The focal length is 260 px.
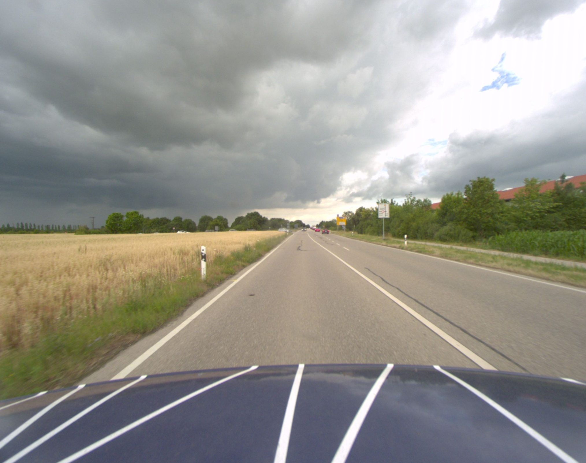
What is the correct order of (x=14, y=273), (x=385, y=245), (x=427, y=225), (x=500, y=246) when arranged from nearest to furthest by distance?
1. (x=14, y=273)
2. (x=500, y=246)
3. (x=385, y=245)
4. (x=427, y=225)

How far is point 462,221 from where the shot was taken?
28567 mm

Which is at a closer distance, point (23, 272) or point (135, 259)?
point (23, 272)

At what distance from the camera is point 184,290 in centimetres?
676

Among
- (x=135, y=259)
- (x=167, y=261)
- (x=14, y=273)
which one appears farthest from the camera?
(x=167, y=261)

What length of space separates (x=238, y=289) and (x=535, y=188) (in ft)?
108

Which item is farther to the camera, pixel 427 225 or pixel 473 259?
pixel 427 225

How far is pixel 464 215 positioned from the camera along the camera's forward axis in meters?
26.1

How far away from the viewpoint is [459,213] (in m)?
27.0

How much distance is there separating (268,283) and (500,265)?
8.76m

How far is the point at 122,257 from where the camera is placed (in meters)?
8.64

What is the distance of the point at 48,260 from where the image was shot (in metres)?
7.76

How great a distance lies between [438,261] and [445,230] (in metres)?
17.4

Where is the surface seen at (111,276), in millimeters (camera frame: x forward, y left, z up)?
(7510, 5032, -1243)

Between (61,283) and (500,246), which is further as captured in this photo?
(500,246)

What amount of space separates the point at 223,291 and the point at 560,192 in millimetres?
35449

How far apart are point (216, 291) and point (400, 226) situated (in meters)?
43.7

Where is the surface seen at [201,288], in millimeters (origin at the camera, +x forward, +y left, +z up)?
(7177, 2435, -1535)

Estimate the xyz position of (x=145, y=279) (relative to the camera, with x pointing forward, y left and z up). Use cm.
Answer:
(736, 404, -131)

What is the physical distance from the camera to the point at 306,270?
10.3 m

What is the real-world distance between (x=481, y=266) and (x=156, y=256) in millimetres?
12421

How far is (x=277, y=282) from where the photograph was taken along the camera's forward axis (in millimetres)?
8233

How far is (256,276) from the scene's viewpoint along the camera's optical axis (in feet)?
30.8
